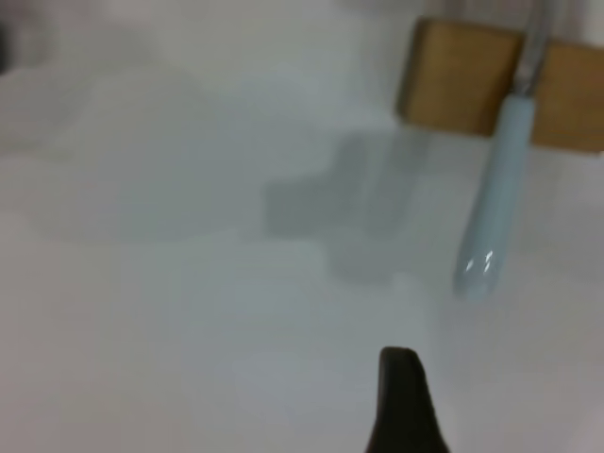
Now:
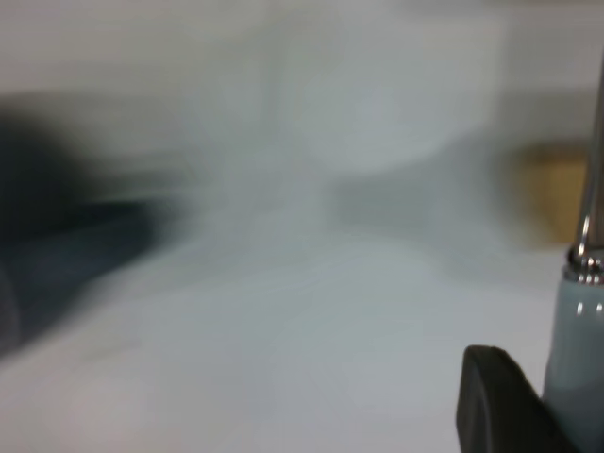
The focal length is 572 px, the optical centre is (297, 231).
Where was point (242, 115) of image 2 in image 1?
out of view
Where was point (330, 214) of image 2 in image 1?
[179, 89]
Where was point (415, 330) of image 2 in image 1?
[262, 230]
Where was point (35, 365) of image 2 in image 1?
out of view
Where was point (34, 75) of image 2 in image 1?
out of view
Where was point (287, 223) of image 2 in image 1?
[128, 95]
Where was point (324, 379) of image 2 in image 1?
[161, 282]
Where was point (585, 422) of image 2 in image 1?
on the gripper
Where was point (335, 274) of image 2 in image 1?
[180, 160]
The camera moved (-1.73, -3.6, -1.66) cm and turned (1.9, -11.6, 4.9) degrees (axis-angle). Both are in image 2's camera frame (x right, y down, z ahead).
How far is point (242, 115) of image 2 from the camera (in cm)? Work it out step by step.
In image 1: out of view, so can't triangulate
Depth by eye: about 22.6 cm
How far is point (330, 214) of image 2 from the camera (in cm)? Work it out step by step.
In image 1: (179, 89)
Lens distortion: small
Corrected for the turn = (179, 89) rotated by (-1.9, 11.6, -4.9) degrees = (286, 117)
Shift in y = 117 - 214 = -97 px
Pixels from centre = 117 - 231 = -114 px
Depth = (focal length * move down - pixels from centre * move ahead) / shift = (572 * (-3.6) - (-114) * (-1.66)) / (-97) = (-2059.2 - 189.24) / (-97) = -2248.44 / (-97) = 23.2 cm
